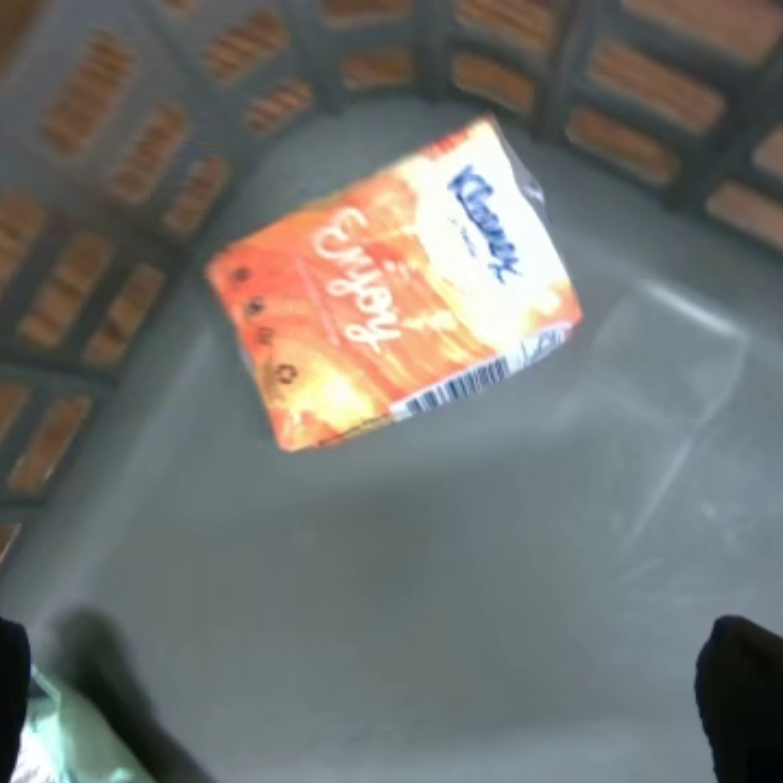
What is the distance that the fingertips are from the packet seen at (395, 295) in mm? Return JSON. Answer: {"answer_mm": 87}
